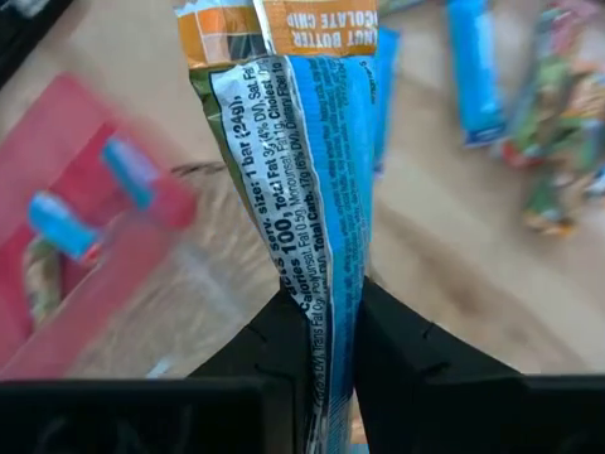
Has the spot at <308, 382> got more than 2 in of space between it and the camera? Answer yes or no.
Answer: yes
At what distance from the camera does the spot at <44, 274> appear? Round it. Use a full sentence.
Answer: The spot at <44, 274> appears at a camera distance of 15 in.
Between the spot at <37, 392> and the spot at <85, 71>, what's the distance? Round it. Use a full sentence.
Answer: The spot at <85, 71> lies at a distance from the spot at <37, 392> of about 20 in.
i need the depth for the spot at <463, 273>
Round it. Use a full sentence.
Answer: The spot at <463, 273> is at a depth of 12 in.
Distance between the spot at <122, 333> and the spot at <44, 274> please
Round it. Reply in plain English.
Answer: Straight-line distance, the spot at <122, 333> to the spot at <44, 274>: 4 in.
If I drew a straight line from the spot at <463, 273> to the spot at <308, 382>, how long would it be? Round it. Use a full sentence.
Answer: The distance from the spot at <463, 273> to the spot at <308, 382> is 10 in.
Is the gap between the camera and the spot at <122, 333> smaller than 37 in? Answer yes or no.
Answer: yes
